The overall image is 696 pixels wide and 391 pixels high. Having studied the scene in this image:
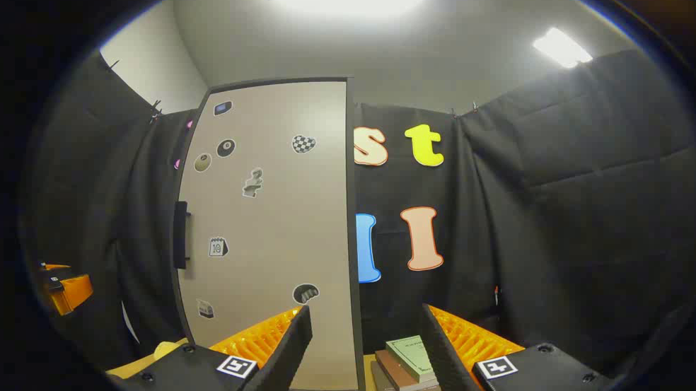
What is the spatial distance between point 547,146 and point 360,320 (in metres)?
0.877

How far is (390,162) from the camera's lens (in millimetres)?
1055

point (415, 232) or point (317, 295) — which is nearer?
point (317, 295)

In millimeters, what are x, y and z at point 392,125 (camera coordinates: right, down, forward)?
(230, -424, 1128)

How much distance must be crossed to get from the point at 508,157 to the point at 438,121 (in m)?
0.497

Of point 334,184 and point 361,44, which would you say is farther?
point 361,44

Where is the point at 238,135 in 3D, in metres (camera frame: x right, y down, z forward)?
(-0.237, -0.151, 0.434)

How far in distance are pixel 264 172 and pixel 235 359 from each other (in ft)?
1.287

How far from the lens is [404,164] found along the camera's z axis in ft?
3.451

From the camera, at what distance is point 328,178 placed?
1.357 feet

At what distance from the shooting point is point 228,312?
0.337 m

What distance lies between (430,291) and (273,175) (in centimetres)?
85.3

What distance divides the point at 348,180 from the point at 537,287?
77.8 centimetres

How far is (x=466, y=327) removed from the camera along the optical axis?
0.298 ft

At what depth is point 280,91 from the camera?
47.2cm

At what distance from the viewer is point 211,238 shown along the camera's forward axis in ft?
1.225

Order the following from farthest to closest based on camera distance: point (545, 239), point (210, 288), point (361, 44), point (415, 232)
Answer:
point (361, 44) > point (415, 232) > point (545, 239) > point (210, 288)

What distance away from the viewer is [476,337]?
79 millimetres

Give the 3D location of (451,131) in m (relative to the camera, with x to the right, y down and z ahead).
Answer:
(0.559, -0.411, 1.109)

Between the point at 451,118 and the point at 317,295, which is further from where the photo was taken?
the point at 451,118

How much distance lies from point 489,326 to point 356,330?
2.448 feet

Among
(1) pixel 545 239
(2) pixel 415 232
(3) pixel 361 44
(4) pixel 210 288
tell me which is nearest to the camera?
(4) pixel 210 288

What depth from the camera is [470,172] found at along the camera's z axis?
0.955m
